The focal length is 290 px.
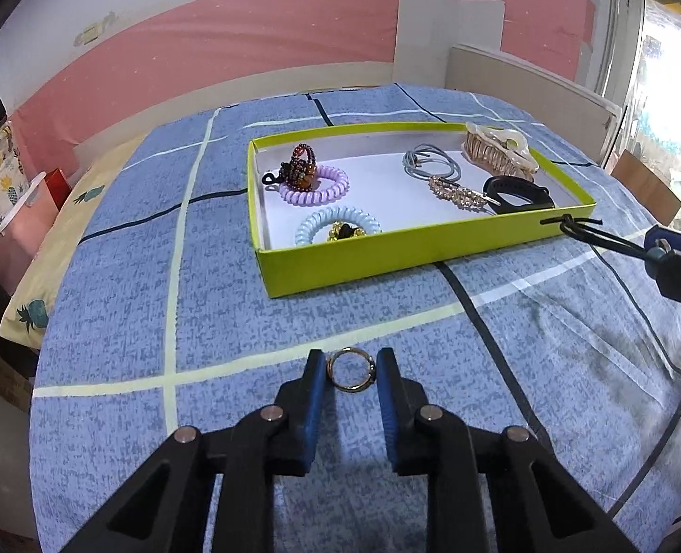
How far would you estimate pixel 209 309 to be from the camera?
0.148 m

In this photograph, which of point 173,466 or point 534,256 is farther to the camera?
point 534,256

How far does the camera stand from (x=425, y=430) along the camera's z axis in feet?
0.224

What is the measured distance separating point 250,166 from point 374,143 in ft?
0.404

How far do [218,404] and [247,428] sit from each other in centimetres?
5.7

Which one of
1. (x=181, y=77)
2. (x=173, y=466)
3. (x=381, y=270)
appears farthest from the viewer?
(x=181, y=77)

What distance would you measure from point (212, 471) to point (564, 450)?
147 millimetres

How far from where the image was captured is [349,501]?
0.086 meters

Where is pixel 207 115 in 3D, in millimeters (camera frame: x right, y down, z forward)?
(-222, -267, 387)

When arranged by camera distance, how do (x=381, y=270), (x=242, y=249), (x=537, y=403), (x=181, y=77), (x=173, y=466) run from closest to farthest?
(x=173, y=466), (x=537, y=403), (x=381, y=270), (x=242, y=249), (x=181, y=77)

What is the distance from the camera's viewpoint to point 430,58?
1.113 m

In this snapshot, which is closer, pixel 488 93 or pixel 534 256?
pixel 534 256

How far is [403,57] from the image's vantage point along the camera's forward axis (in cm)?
110.0

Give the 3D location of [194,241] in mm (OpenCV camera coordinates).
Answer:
(-104, -25, 184)

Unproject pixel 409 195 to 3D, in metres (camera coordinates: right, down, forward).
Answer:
(0.053, -0.062, 0.211)

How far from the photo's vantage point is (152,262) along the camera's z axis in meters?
0.173

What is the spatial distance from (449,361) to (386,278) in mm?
58

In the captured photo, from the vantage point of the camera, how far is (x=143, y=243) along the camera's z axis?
187mm

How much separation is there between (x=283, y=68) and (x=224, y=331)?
135.9 cm

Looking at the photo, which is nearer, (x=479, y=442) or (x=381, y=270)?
(x=479, y=442)

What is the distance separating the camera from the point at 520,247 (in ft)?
0.577

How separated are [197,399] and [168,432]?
2.3 centimetres

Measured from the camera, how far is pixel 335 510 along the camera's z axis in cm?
8.3
